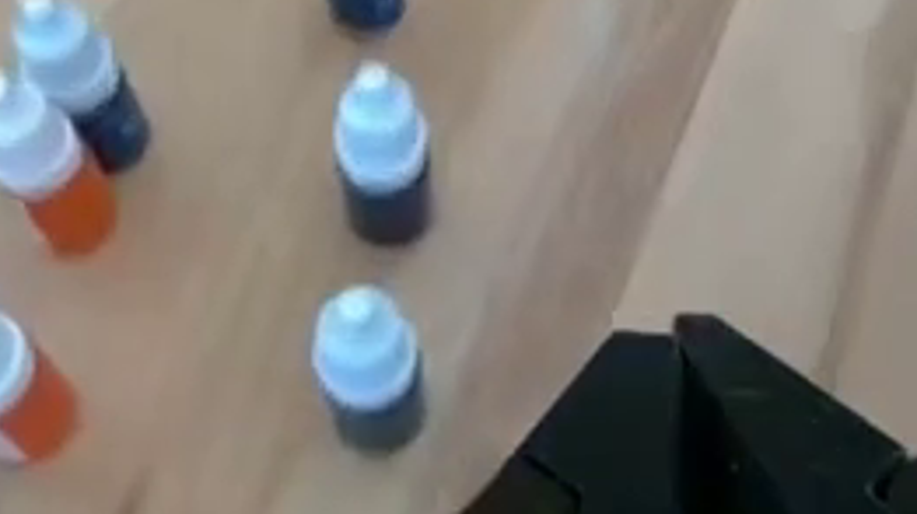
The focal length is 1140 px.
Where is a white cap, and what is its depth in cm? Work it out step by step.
Location: (365, 337)
Edge pixels: (313, 349), (418, 349)
Apparent span = 418 - 313 = 105 px
Actual span ≈ 1.8 cm
Distance from the camera = focal length · actual span / apparent span = 1140 · 1.8 / 105 = 19.5 cm
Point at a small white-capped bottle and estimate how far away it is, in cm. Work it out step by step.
Location: (383, 134)
Edge pixels: (338, 155), (429, 152)
Apparent span = √((429 - 338)² + (155 - 152)²) = 91 px
Actual span ≈ 1.7 cm
Distance from the camera = focal length · actual span / apparent span = 1140 · 1.7 / 91 = 21.3 cm
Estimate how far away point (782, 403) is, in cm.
8.2
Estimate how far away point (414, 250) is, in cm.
24.3
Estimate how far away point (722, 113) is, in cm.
26.5
